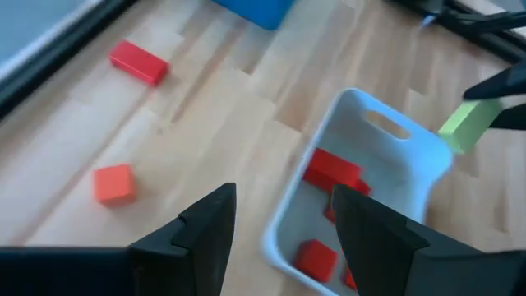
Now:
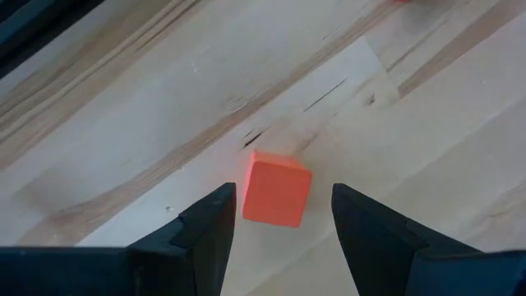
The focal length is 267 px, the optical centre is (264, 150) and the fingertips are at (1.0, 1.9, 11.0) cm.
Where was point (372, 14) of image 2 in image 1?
[141, 96]
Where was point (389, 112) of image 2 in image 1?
[172, 133]
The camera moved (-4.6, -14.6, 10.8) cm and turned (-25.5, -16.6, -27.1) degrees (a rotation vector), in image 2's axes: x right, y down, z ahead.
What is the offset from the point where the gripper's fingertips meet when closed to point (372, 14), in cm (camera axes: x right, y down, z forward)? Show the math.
In image 1: (141, 96)
Lens distortion: small
Without the rotation = (141, 96) rotated by (25.5, 16.6, 27.1) degrees = (280, -82)
Disparity in y = -82 − 14 = -96 px
Pixels from centre = -82 − 150 = -232 px
Depth = (focal length × move down − pixels from centre × move ahead) / disparity = (267 × (-14.6) − (-232) × 10.8) / (-96) = (-3898.2 − (-2505.6)) / (-96) = -1392.6 / (-96) = 14.5 cm
Right of the camera = (x − centre x) × depth / focal length = (372 − 264) × 14.5 / 267 = 5.9 cm
Down from the camera = (y − centre y) × depth / focal length = (14 − 150) × 14.5 / 267 = -7.4 cm
From the fingertips = (right, down, depth) − fingertips = (5.9, -7.4, 14.5) − (1.0, 1.9, 11.0) = (4.9, -9.3, 3.5) cm
If I closed now, would that point be between the fingertips? no
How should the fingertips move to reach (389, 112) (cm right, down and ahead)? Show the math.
In image 1: (172, 133)
Lens distortion: small
Without the rotation = (172, 133) rotated by (25.5, 16.6, 27.1) degrees = (293, -19)
Disparity in y = -19 − 112 = -131 px
Pixels from centre = -19 − 150 = -169 px
Depth = (focal length × move down − pixels from centre × move ahead) / disparity = (267 × (-14.6) − (-169) × 10.8) / (-131) = (-3898.2 − (-1825.2)) / (-131) = -2073 / (-131) = 15.8 cm
Right of the camera = (x − centre x) × depth / focal length = (389 − 264) × 15.8 / 267 = 7.4 cm
Down from the camera = (y − centre y) × depth / focal length = (112 − 150) × 15.8 / 267 = -2.2 cm
From the fingertips = (right, down, depth) − fingertips = (7.4, -2.2, 15.8) − (1.0, 1.9, 11.0) = (6.4, -4.1, 4.8) cm
If I closed now, would that point be between the fingertips? no
